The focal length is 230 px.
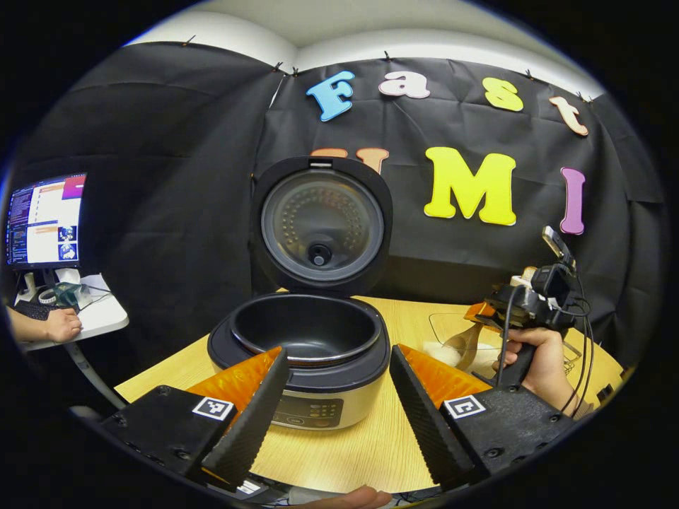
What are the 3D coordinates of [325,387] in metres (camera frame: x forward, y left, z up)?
(0.150, 0.012, -0.121)

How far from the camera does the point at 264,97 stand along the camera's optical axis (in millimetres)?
793

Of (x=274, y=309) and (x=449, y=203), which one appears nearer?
(x=274, y=309)

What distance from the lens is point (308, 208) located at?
324 millimetres

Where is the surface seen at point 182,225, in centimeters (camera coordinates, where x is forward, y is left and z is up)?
(69.1, 59.3, 12.5)

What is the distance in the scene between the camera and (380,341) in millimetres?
235

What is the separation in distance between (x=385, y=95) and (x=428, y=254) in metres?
0.748

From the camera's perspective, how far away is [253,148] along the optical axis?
84.3 centimetres

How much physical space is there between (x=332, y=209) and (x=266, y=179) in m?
0.110

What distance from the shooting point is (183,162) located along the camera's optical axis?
62.9 cm

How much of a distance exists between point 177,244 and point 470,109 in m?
1.259

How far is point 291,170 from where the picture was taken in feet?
0.932

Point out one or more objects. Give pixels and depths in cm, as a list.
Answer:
- open rice cooker (309, 346): 33.7 cm

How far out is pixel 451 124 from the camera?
23.91 inches

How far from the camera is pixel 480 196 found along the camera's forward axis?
616 millimetres

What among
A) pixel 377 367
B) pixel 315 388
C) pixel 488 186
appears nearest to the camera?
pixel 315 388

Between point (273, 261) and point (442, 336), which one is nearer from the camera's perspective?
point (273, 261)

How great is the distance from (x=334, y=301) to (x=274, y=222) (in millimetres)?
166
